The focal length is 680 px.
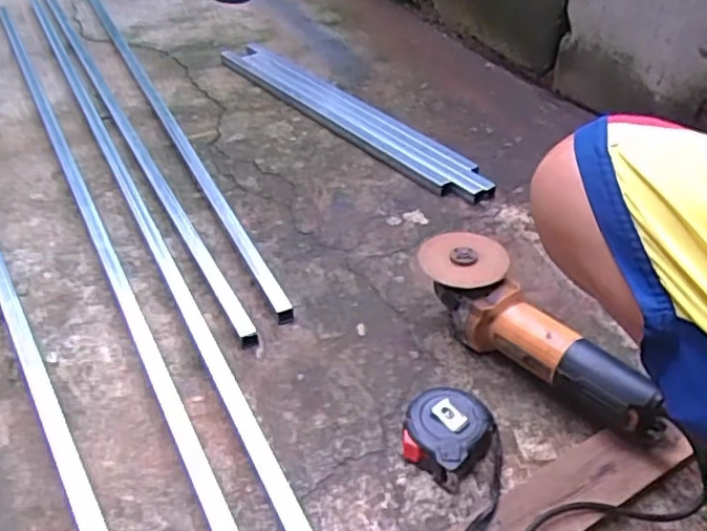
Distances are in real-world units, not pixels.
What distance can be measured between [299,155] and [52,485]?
0.61 m

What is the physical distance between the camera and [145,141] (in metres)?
1.08

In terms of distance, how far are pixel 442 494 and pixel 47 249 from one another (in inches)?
23.10

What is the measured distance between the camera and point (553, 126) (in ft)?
3.77

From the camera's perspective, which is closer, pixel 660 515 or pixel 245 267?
pixel 660 515

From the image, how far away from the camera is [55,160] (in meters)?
1.02

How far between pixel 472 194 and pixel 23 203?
0.63 m

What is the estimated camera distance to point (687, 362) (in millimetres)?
404

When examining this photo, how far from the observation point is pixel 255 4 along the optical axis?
1.52 metres

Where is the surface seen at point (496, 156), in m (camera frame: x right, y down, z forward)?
(0.225, -0.170, 1.062)

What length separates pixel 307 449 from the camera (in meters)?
0.64

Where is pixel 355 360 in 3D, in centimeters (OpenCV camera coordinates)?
(0.2, 10.3, 73.3)

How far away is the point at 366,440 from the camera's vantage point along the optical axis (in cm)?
65.3

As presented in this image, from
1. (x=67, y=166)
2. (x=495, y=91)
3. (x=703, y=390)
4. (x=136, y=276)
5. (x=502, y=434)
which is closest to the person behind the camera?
(x=703, y=390)

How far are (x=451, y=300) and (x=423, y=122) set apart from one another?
51.2cm

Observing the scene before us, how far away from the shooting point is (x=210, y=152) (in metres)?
1.06

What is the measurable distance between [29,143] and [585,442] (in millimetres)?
937

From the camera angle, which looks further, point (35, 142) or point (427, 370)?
point (35, 142)

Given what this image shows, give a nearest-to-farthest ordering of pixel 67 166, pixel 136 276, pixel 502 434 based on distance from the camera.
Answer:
pixel 502 434 → pixel 136 276 → pixel 67 166

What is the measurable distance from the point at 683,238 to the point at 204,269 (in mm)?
589

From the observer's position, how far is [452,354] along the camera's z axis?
2.431 ft

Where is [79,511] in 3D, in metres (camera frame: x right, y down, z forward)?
(-0.229, 0.206, 0.565)

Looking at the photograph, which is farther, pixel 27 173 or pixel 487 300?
pixel 27 173
